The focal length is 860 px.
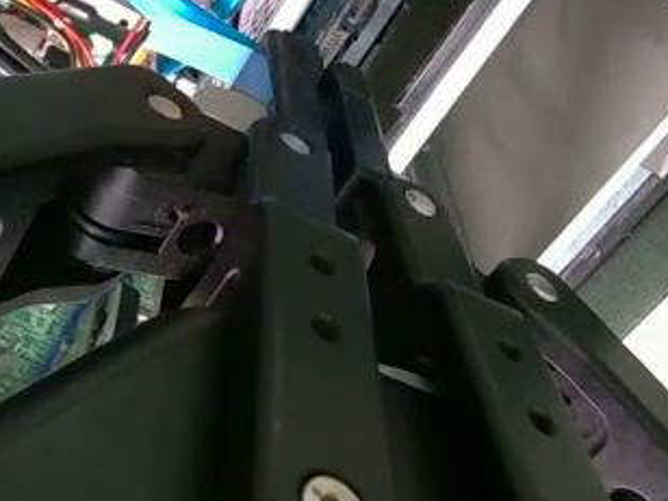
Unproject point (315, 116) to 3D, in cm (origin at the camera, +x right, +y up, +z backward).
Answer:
(-0.3, 2.1, -13.3)

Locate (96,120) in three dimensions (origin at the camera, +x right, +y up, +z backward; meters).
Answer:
(-0.028, 0.015, -0.099)

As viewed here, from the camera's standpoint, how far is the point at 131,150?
0.102 m

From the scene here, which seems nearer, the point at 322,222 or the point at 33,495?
the point at 33,495

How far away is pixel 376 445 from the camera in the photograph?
0.075m

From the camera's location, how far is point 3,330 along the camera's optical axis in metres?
0.404

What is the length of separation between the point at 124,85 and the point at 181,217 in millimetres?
19

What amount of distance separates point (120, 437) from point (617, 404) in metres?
0.065

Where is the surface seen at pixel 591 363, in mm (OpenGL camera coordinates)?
(32, -14, -114)

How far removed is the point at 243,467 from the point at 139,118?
5.1 centimetres

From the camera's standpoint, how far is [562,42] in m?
0.281

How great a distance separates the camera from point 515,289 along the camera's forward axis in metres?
0.123

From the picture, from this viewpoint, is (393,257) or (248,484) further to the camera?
(393,257)

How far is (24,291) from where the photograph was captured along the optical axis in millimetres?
105

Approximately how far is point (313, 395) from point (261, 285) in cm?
1.5

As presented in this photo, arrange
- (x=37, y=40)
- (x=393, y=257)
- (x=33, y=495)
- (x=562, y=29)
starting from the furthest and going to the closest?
(x=37, y=40), (x=562, y=29), (x=393, y=257), (x=33, y=495)

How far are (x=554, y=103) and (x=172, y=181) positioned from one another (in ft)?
0.628

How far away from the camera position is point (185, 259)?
0.370ft

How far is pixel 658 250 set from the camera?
0.638 feet

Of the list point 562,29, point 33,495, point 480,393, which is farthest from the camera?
point 562,29

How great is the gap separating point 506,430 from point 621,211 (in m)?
0.122

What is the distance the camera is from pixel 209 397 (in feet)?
0.265

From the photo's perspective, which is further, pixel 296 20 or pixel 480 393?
pixel 296 20
